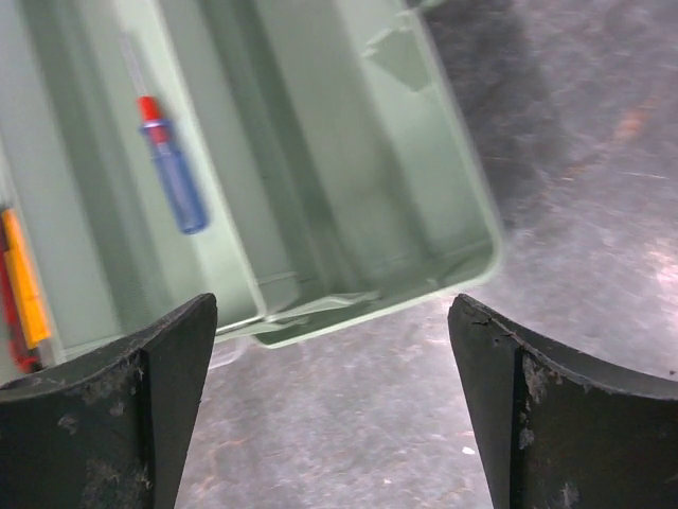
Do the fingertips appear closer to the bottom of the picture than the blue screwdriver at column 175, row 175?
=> Yes.
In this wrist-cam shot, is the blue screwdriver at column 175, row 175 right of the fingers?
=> no
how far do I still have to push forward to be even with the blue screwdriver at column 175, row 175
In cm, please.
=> The blue screwdriver at column 175, row 175: 17.9 cm.
